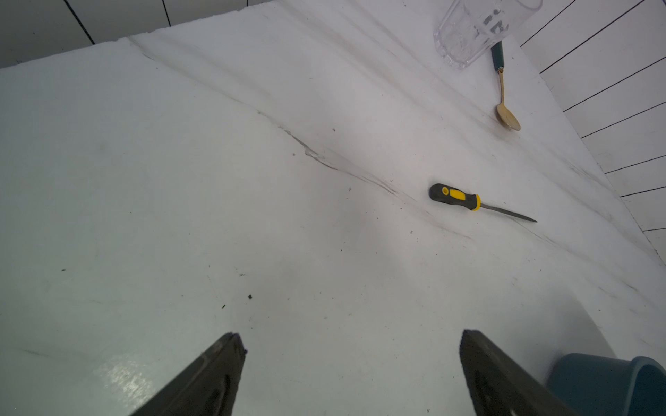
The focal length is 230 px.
Depth comparison of the spot at pixel 341,320 and the spot at pixel 614,215: the farther is the spot at pixel 614,215.
From where the picture was taken, the spot at pixel 369,304 is about 192 millimeters away.
The depth of the spot at pixel 111,163 is 147 millimeters.
The distance from the camera to the spot at pixel 520,392 is 62 millimeters.
Seen from the camera, the spot at pixel 352,289 lies at a depth of 189 millimeters.
By my estimate, the spot at pixel 79,133 is 144 millimeters from the camera.
